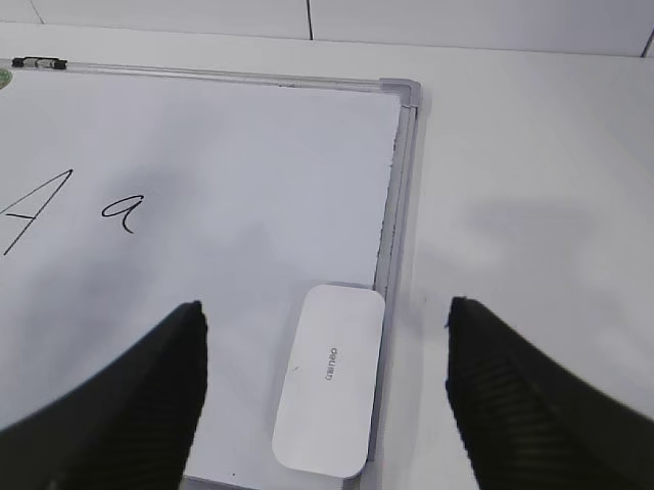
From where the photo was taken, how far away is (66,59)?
26.52 inches

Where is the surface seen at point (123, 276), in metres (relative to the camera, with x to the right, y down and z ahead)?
(-0.180, 0.044, 0.441)

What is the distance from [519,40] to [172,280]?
48.6cm

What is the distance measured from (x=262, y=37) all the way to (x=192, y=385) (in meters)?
0.635

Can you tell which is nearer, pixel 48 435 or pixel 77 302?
pixel 48 435

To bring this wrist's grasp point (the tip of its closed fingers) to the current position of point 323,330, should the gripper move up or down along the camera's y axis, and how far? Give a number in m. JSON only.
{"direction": "down", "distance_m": 0.051}

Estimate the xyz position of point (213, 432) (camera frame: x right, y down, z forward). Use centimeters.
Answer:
(-8.2, 14.5, 35.6)

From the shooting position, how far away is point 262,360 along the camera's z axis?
385mm

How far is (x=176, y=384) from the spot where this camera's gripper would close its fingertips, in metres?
0.037

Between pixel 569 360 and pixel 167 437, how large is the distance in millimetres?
355

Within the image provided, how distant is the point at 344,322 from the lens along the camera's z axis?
372 millimetres

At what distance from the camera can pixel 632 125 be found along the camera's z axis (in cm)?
51.8

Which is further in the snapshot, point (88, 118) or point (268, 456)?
point (88, 118)

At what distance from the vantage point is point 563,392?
0.261 feet

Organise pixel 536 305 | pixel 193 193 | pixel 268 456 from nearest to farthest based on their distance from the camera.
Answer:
pixel 268 456, pixel 536 305, pixel 193 193

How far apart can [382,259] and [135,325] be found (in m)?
0.212

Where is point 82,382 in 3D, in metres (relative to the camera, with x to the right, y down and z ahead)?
(-0.188, 0.119, 0.385)

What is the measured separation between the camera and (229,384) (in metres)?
0.376

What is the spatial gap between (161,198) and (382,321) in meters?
0.257

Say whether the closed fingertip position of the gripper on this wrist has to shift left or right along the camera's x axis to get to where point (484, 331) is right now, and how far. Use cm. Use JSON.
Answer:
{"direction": "right", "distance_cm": 3.2}

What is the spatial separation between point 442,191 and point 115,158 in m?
0.342

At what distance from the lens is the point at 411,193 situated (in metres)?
0.484

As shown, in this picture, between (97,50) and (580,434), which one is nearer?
(580,434)

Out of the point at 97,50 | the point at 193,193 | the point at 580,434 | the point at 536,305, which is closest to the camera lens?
the point at 580,434

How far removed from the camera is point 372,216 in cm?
46.1

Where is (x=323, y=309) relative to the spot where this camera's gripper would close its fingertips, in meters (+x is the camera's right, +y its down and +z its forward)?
(-0.003, 0.038, 0.260)

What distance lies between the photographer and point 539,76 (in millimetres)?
579
